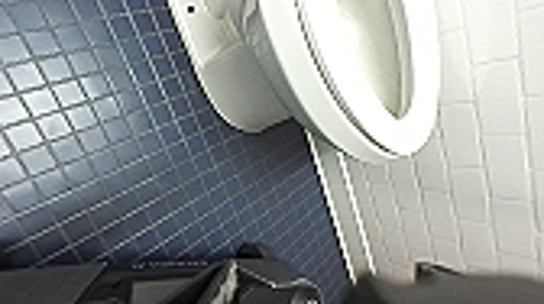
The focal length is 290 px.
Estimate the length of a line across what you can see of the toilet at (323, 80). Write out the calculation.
Real size ≈ 55.3 cm
Edge pixels: (199, 80), (438, 80)
Size in pixels = 438 − 199 = 239 px
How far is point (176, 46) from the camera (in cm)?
73.7
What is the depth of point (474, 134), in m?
0.630
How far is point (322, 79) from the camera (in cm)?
41.9
